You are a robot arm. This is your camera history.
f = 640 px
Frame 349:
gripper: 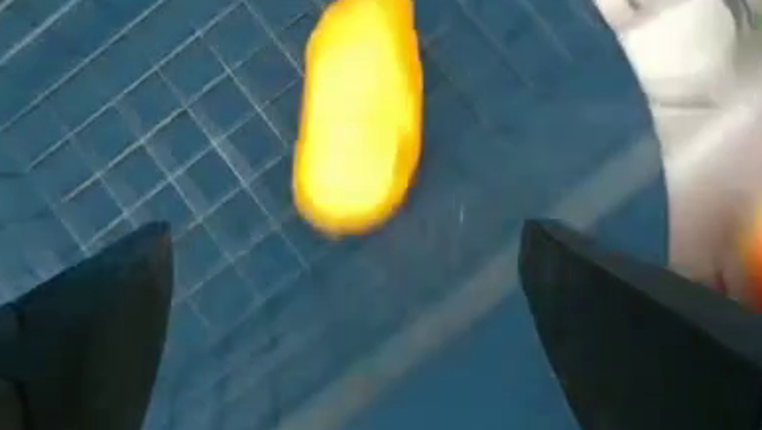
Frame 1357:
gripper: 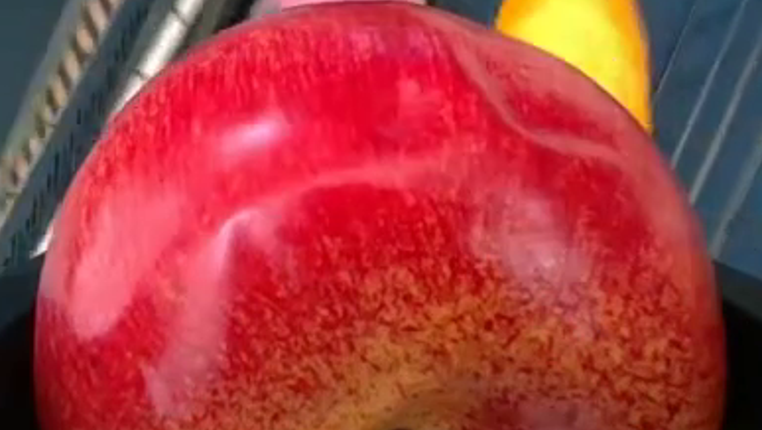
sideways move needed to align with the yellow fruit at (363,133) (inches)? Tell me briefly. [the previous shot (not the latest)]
Estimate: 0.9 inches to the right.

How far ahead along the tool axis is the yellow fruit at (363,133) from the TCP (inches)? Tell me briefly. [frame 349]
Roughly 6.8 inches.

